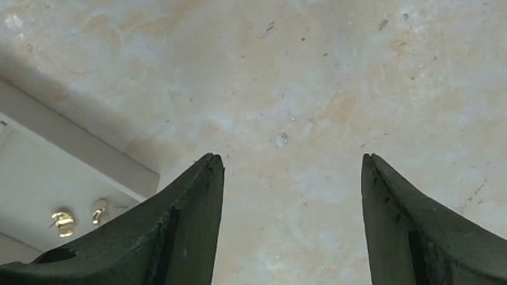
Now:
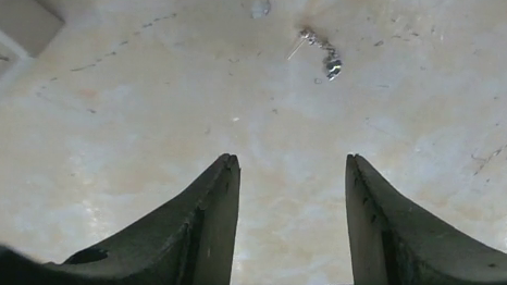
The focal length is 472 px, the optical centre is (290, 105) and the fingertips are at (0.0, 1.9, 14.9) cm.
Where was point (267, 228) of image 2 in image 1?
out of view
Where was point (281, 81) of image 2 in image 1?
[305, 183]
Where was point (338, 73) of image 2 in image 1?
[341, 170]
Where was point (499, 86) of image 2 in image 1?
[453, 154]
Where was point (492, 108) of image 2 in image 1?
[454, 170]
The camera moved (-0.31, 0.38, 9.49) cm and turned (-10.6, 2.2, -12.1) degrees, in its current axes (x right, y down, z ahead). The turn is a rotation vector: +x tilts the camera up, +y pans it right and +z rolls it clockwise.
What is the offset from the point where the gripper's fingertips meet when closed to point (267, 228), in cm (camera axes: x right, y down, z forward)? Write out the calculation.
Match in image 1: out of view, so can't triangulate
Depth by eye ≈ 23.8 cm
Right of the camera = (x - centre x) × depth / focal length = (267 - 290) × 23.8 / 472 = -1.2 cm
Down from the camera = (y - centre y) × depth / focal length = (228 - 105) × 23.8 / 472 = 6.2 cm
From the fingertips = (right, down, depth) - fingertips = (-1.2, 6.2, 23.8) - (0.0, 1.9, 14.9) = (-1.2, 4.3, 8.9) cm
Would the fingertips close on that exact spot? no
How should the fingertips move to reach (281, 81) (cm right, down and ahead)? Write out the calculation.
Match in image 1: (305, 183)
Lens distortion: small
Without the rotation = (305, 183) rotated by (10.6, -2.2, 12.1) degrees = (280, 95)
Parallax in y = 95 - 81 = 14 px
Pixels from centre = 95 - 105 = -10 px
Depth = (focal length × move down - pixels from centre × move ahead) / parallax = (472 × 0.38 - (-10) × 9.49) / 14 = (179.36 - (-94.9)) / 14 = 274.26 / 14 = 19.6 cm
Right of the camera = (x - centre x) × depth / focal length = (281 - 290) × 19.6 / 472 = -0.4 cm
Down from the camera = (y - centre y) × depth / focal length = (81 - 105) × 19.6 / 472 = -1.0 cm
From the fingertips = (right, down, depth) - fingertips = (-0.4, -1.0, 19.6) - (0.0, 1.9, 14.9) = (-0.4, -2.9, 4.7) cm
Would the fingertips close on that exact spot? no
